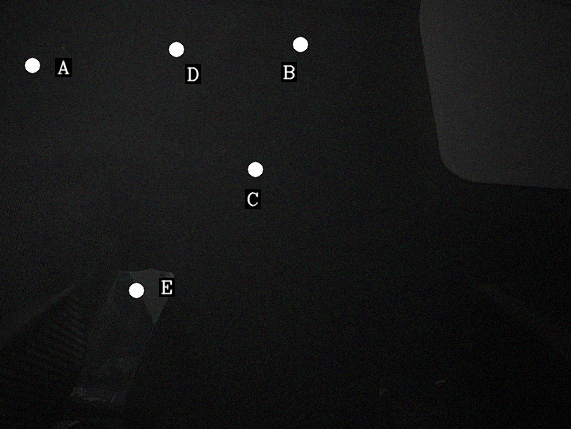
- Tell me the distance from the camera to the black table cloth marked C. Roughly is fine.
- 47 centimetres
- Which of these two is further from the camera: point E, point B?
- Point B
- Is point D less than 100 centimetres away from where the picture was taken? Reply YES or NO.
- YES
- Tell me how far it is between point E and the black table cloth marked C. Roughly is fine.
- 15 centimetres
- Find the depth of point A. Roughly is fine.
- 55 centimetres
